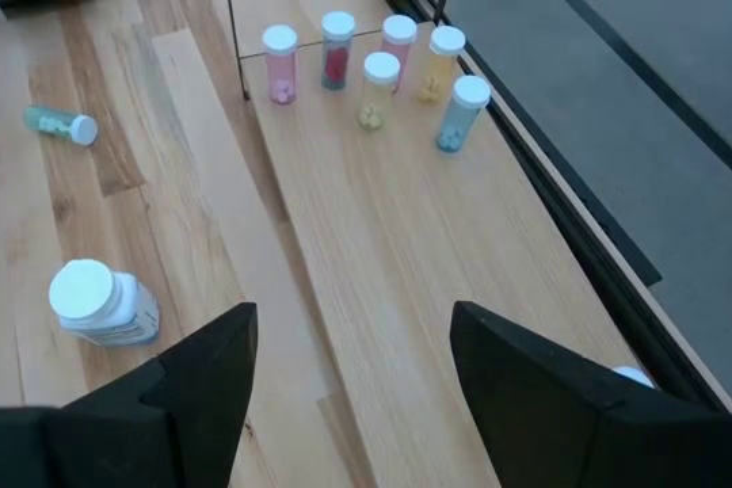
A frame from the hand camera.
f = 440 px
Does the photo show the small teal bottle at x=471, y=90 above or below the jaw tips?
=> above
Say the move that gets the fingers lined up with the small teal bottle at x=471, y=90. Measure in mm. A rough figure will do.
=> right 99 / up 50
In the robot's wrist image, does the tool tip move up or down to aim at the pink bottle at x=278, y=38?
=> up
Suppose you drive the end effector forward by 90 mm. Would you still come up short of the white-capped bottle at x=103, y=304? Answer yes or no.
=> yes
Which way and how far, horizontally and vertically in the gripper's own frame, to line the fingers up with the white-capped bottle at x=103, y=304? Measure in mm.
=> left 143 / down 72
